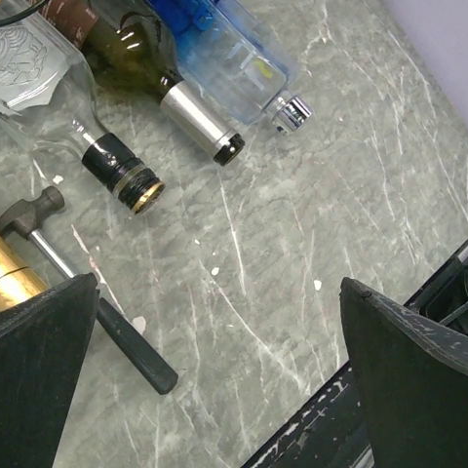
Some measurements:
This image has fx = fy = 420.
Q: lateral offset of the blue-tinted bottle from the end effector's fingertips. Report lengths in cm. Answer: 0.3 to the right
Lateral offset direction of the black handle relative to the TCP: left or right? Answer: left
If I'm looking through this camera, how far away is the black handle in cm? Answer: 29.3
